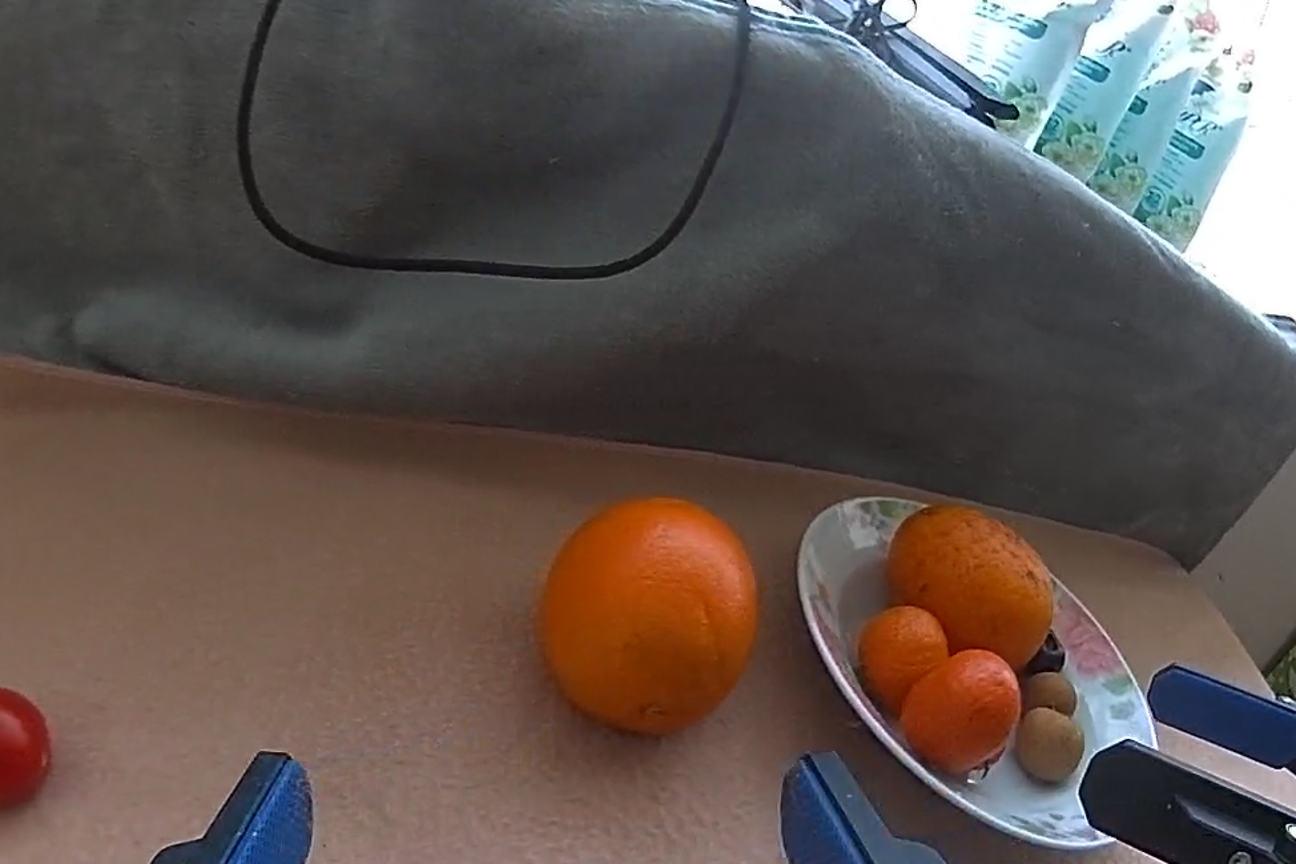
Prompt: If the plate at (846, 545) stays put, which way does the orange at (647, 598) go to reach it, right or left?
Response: right

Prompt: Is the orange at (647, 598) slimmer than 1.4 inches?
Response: no

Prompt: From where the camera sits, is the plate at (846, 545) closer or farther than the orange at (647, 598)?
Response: farther

